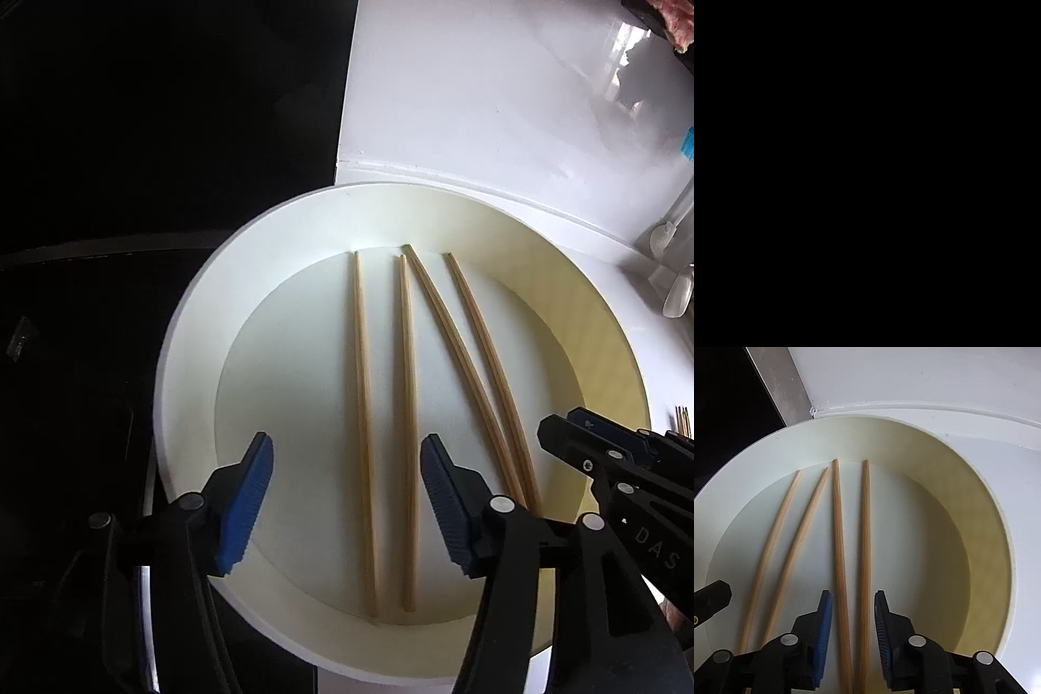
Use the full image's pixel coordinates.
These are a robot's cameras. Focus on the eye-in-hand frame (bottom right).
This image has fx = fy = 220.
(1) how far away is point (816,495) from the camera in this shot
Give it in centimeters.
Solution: 21.6
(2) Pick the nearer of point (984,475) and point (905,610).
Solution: point (905,610)
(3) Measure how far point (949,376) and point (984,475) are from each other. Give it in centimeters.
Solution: 13.2
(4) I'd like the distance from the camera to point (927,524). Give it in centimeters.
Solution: 18.4
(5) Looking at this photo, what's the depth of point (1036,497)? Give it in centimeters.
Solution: 21.1
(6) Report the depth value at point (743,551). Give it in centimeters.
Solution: 20.0
